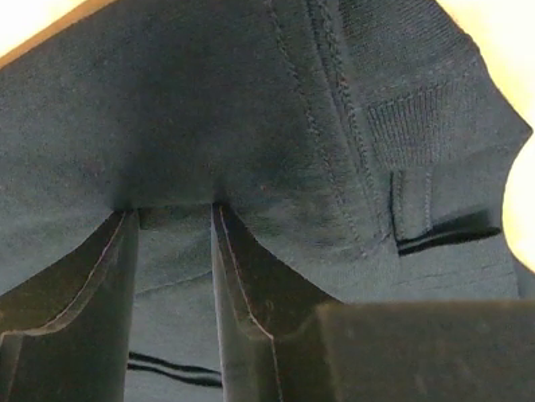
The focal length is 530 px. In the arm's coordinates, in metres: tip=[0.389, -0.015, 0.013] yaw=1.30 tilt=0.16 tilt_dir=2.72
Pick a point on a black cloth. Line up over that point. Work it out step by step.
Black cloth: pixel (285, 79)
Where the gripper would land: (173, 213)
Gap right in the image ≈ 0.026 m
Gap up in the image ≈ 0.050 m
Image right, in the arm's axes = (cos(yaw), sin(yaw)) = (cos(1.30), sin(1.30)) = (0.267, 0.964)
Image up, in the arm's axes = (-sin(yaw), cos(yaw)) = (-0.964, 0.267)
Move = gap right × image right + gap up × image up = 0.026 × (0.267, 0.964) + 0.050 × (-0.964, 0.267) = (-0.041, 0.038) m
Goal = tip + move = (0.389, -0.015) + (-0.041, 0.038) = (0.348, 0.023) m
Distance to move = √((-0.041)² + 0.038²) = 0.056 m
Lined up to begin with (within 0.02 m)? 0.056 ≥ 0.02, so no
